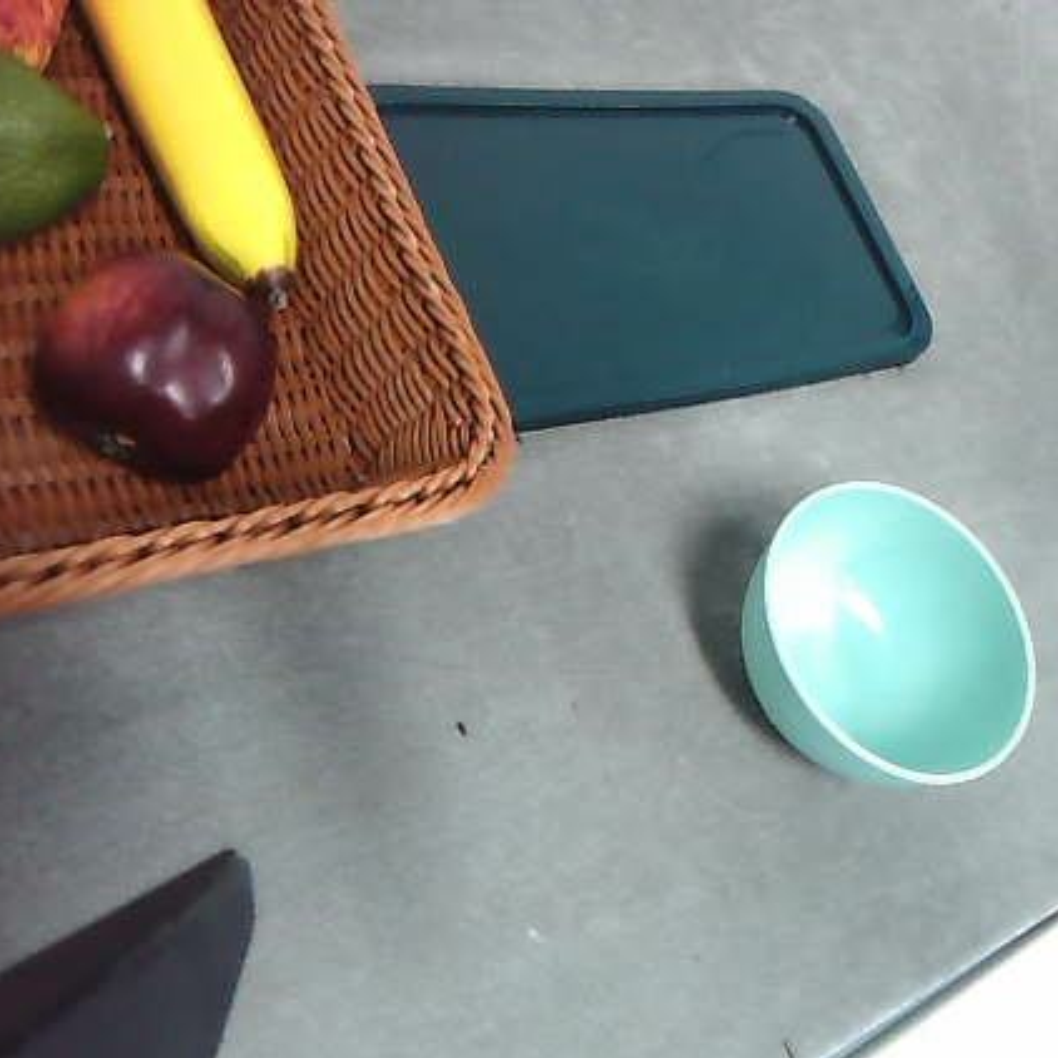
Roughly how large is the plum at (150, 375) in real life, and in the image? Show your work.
Physical size ≈ 6.2 cm
Endpoints: (103, 453), (213, 274)
Size in the image = √((213 − 103)² + (453 − 274)²) = 210 px
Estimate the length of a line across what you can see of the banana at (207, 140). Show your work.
Physical size ≈ 3.8 cm
Endpoints: (154, 165), (259, 117)
Size in the image = √((259 − 154)² + (165 − 117)²) = 115 px
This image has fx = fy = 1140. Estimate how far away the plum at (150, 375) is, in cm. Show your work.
Distance from the camera = focal length × physical size ÷ size in the image = 1140 × 6.2 ÷ 210 = 33.7 cm
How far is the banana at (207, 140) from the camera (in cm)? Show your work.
Distance from the camera = focal length × physical size ÷ size in the image = 1140 × 3.8 ÷ 115 = 37.7 cm
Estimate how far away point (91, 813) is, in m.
0.33
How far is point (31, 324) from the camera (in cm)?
36.7
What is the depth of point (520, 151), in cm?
50.2
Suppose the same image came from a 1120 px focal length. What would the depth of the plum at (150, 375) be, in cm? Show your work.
Distance from the camera = focal length × physical size ÷ size in the image = 1120 × 6.2 ÷ 210 = 33.1 cm
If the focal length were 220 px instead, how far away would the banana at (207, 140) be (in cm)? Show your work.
Distance from the camera = focal length × physical size ÷ size in the image = 220 × 3.8 ÷ 115 = 7.3 cm
